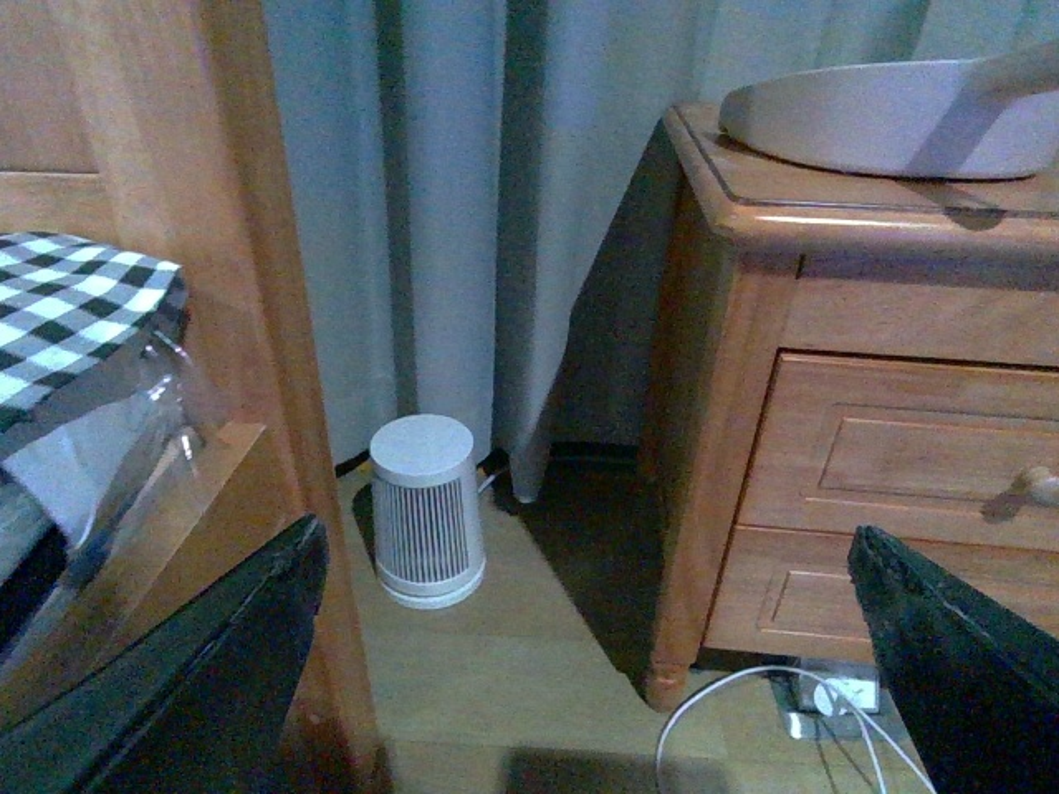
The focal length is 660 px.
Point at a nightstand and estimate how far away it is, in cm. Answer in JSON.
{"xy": [861, 313], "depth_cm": 39.0}
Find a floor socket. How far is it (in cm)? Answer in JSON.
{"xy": [834, 692], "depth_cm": 65.0}
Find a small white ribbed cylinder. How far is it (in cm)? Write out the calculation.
Pixel: (426, 510)
Edge pixels: (423, 414), (432, 607)
Span in the image = √((432 − 423)² + (607 − 414)²) = 193 px
Real span ≈ 22.8 cm
Depth = focal length × real span ÷ span in the image = 660 × 22.8 ÷ 193 = 78.0 cm
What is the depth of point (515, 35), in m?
0.632
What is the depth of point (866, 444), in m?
0.435
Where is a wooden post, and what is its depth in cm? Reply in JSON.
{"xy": [273, 247], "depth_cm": 33.3}
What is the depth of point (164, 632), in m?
0.074
